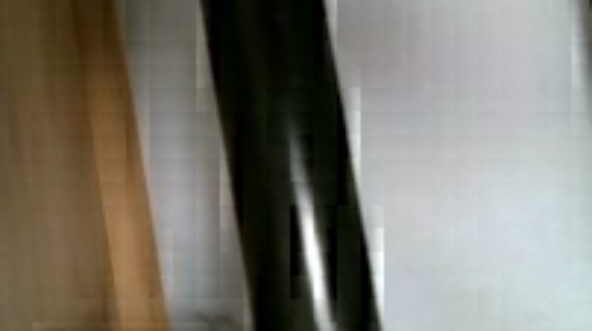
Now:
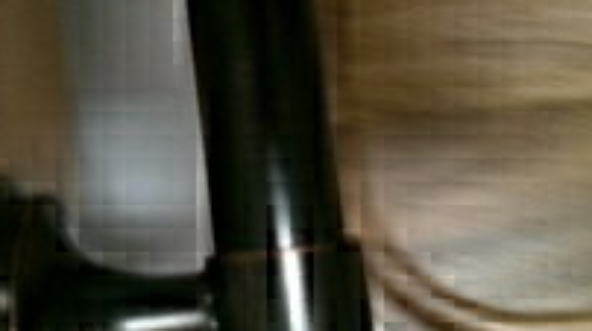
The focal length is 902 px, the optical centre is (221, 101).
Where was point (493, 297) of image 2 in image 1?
out of view
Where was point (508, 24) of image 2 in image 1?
out of view
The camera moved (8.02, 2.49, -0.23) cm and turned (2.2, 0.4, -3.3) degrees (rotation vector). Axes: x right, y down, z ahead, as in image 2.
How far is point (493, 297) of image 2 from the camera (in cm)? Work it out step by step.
Same point in image 1: out of view, so can't triangulate
Estimated depth ~ 20.8 cm
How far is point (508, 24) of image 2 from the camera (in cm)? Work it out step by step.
Same point in image 1: out of view, so can't triangulate
Estimated depth ~ 21.2 cm
